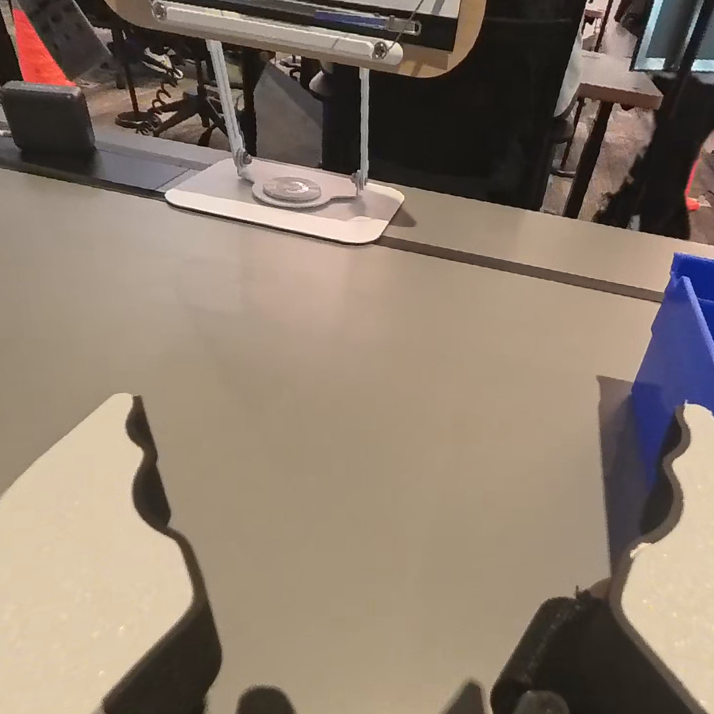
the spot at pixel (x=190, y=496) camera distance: 27.9cm
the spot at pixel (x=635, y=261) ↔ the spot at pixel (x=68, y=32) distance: 289.8cm
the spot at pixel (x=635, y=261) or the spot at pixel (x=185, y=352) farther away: the spot at pixel (x=635, y=261)
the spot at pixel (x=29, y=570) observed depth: 7.6cm
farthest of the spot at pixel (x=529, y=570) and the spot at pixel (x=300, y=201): the spot at pixel (x=300, y=201)
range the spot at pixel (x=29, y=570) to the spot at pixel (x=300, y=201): 55.2cm
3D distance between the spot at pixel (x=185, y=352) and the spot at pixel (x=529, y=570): 26.4cm
